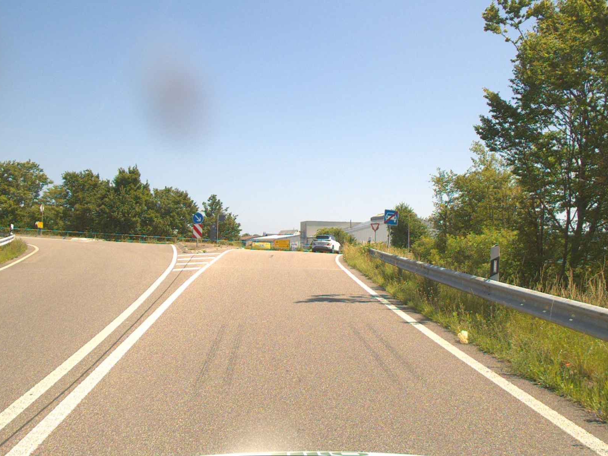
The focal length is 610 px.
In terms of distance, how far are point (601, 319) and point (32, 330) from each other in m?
7.34

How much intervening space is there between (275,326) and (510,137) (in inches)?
543

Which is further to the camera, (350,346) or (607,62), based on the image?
(607,62)

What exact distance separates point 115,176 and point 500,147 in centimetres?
6171

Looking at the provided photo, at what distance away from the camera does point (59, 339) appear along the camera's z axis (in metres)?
8.13

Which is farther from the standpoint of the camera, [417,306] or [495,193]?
[495,193]

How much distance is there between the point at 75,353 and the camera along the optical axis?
23.4 ft

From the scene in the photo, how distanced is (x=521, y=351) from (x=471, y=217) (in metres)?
24.7

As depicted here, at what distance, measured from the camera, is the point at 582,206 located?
18646 mm

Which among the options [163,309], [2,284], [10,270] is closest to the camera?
[163,309]

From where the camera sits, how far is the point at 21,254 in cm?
2771

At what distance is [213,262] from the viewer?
24.7 meters

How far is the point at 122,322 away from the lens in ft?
30.8

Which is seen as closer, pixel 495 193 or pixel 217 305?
pixel 217 305

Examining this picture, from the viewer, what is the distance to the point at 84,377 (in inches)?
239

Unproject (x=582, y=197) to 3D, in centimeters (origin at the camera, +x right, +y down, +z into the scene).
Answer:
(837, -86, 1867)

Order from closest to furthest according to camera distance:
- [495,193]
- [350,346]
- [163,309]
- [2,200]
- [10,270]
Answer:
[350,346]
[163,309]
[10,270]
[495,193]
[2,200]

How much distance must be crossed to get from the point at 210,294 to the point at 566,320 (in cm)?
787

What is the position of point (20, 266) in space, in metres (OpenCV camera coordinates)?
(-9.90, 1.30, 21.17)

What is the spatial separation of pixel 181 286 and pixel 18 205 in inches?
2510

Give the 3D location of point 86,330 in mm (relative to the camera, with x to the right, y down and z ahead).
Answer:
(-3092, 1393, 8657)

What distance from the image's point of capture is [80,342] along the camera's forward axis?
307 inches

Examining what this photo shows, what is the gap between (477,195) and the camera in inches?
1194
